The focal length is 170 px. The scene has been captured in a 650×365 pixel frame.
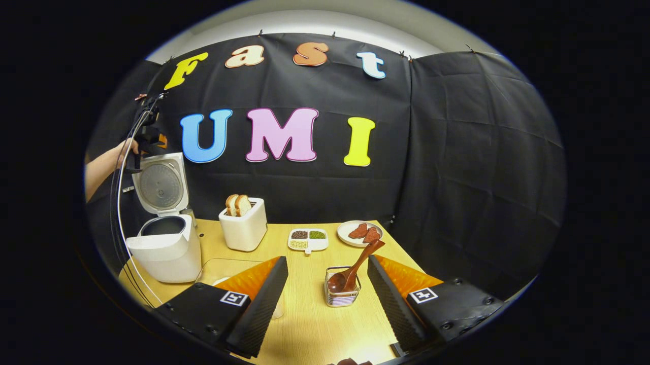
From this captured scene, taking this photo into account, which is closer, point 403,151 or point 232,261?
point 232,261

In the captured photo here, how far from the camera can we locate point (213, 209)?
2.416ft

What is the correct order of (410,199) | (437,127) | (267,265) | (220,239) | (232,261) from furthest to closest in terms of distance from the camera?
(410,199), (437,127), (220,239), (232,261), (267,265)

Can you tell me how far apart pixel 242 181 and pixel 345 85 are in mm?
831

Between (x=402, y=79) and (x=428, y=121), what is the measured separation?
0.45 meters

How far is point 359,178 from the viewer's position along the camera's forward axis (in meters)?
0.94

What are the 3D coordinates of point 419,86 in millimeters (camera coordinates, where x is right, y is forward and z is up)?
(675, 824, 823)

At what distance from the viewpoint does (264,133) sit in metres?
0.73

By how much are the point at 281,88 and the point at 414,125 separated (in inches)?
34.58

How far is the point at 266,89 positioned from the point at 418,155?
1.00 metres

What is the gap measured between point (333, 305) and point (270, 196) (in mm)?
667

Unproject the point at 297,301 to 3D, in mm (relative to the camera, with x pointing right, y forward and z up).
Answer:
(-76, 321, -338)

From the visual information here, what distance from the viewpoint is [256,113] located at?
68.9cm

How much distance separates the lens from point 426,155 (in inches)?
34.30

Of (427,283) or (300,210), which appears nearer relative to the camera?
(427,283)

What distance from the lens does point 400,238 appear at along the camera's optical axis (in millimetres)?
1016

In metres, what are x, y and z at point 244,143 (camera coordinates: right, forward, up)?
(-0.408, 0.716, 0.243)

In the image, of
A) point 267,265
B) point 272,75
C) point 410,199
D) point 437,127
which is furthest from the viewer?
point 410,199

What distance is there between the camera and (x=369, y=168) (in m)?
0.95

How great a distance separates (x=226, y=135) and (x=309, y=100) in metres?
0.48

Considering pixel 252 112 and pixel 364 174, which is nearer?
pixel 252 112

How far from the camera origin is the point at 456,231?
66.3 cm

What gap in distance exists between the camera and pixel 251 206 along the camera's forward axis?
623mm
